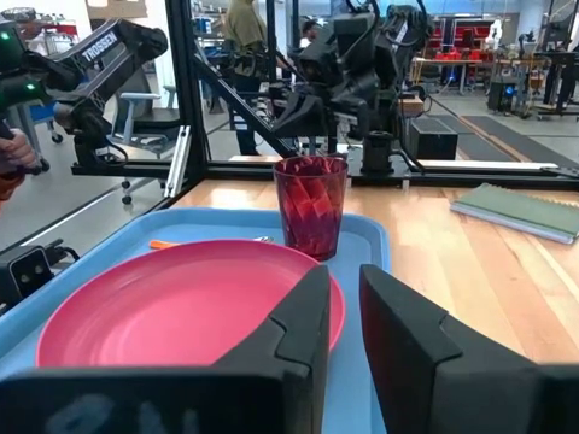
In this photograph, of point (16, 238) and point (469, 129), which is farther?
point (469, 129)

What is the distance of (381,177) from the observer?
2.371 feet

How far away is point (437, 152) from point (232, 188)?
2.039 metres

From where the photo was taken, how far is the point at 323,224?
46.6 centimetres

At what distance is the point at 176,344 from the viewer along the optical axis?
350 millimetres

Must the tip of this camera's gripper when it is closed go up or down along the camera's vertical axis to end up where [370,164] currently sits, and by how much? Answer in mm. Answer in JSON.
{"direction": "up", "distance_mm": 119}

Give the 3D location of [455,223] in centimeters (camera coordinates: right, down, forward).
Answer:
(25.1, 1.0, 57.7)

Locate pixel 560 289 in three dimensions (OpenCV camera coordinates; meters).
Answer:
(0.300, 0.081, 0.413)

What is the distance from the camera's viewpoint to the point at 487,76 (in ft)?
16.652

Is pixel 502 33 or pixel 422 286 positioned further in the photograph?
pixel 502 33

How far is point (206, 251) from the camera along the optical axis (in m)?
0.459

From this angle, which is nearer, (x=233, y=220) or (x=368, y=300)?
(x=368, y=300)

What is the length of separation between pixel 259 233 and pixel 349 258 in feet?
0.477

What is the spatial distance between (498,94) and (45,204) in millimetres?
5233

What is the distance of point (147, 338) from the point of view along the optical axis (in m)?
0.358

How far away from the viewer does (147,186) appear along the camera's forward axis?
3443mm

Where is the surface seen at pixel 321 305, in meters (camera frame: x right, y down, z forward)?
(0.007, 0.018, 0.080)

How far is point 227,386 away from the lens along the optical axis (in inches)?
1.35

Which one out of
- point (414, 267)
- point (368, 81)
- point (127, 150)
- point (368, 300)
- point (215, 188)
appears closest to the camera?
point (368, 300)

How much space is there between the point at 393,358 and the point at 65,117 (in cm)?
86.5

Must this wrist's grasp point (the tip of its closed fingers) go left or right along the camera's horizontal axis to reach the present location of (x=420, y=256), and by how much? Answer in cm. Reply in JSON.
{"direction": "right", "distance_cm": 15.0}

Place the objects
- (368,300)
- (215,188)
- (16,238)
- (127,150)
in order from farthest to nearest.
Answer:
(16,238) > (127,150) > (215,188) > (368,300)

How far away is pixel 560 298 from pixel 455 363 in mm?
438

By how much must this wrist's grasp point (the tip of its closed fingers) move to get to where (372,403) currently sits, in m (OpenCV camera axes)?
(0.046, 0.122, 0.184)

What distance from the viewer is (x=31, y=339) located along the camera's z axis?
1.210ft

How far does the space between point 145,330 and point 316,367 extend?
0.343 metres

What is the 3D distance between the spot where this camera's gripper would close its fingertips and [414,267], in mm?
388
